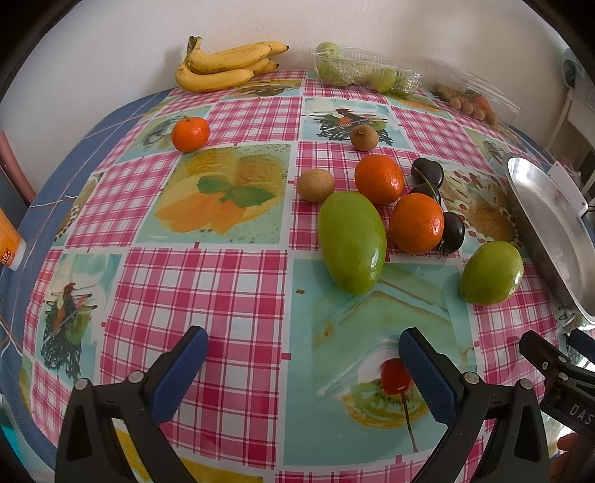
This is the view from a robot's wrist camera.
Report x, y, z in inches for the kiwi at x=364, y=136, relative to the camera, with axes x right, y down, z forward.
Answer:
(2.1, -4.2, 6.6)
